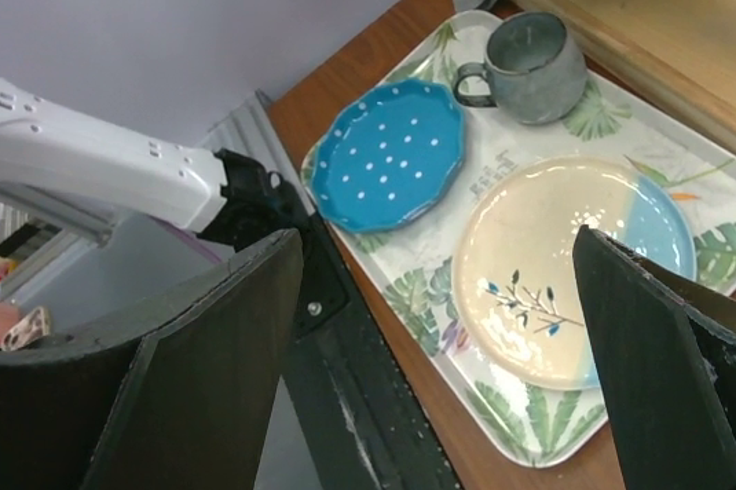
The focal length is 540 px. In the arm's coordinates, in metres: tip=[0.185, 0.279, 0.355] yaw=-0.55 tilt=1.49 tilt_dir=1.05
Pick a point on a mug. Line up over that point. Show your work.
Mug: pixel (548, 95)
Where the gripper would land: (623, 429)
Offset right in the picture ≈ -0.007 m
Offset up in the picture ≈ 0.277 m
Picture right, in the arm's axes = (cos(yaw), sin(yaw)) = (cos(-0.55), sin(-0.55)) = (0.853, -0.523)
Picture up, in the arm's axes = (-sin(yaw), cos(yaw)) = (0.523, 0.853)
Move = offset right × picture right + offset up × picture up = -0.007 × (0.853, -0.523) + 0.277 × (0.523, 0.853) = (0.139, 0.240) m
New position = tip + move = (0.185, 0.279) + (0.139, 0.240) = (0.324, 0.519) m
Length of the move = √(0.139² + 0.240²) = 0.277 m
Lined up before the move (within 0.02 m)? 0.277 ≥ 0.02, so no
